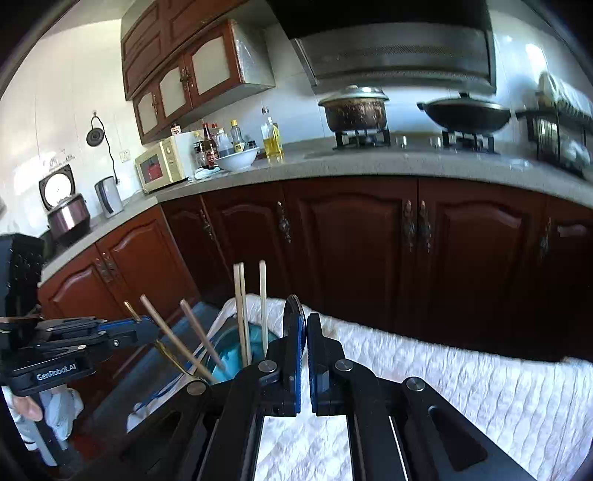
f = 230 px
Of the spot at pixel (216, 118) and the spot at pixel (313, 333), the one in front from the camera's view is the spot at pixel (313, 333).
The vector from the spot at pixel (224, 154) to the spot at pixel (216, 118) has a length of 44 cm.
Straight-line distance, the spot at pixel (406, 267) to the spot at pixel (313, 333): 61 cm.
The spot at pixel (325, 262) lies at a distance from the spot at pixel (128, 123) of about 172 cm.
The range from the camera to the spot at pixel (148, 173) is 119 cm.
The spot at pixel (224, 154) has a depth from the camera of 105 cm.
